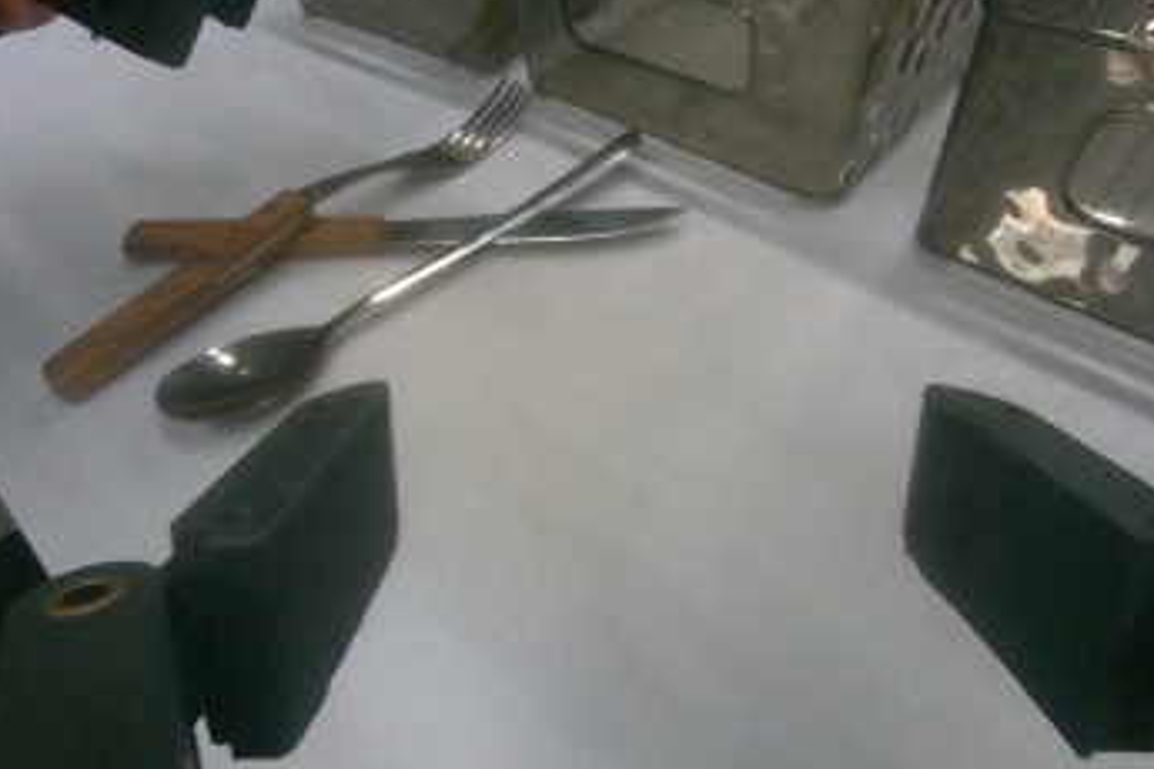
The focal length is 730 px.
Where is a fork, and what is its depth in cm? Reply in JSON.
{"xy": [192, 285], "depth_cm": 23.8}
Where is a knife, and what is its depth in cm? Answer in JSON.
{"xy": [175, 239], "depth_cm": 26.0}
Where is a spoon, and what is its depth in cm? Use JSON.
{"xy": [242, 372], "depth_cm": 21.5}
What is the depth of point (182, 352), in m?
0.236
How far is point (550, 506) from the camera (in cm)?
18.8
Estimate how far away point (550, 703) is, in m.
0.157
